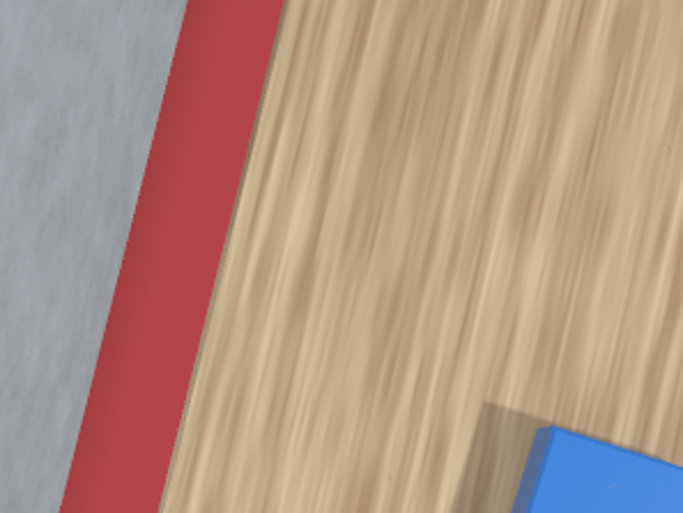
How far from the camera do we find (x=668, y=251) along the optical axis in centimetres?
41.5

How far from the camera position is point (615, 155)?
0.420 m

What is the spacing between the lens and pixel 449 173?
41.9cm

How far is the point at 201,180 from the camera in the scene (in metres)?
1.303

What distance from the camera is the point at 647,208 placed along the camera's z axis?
41.8 cm
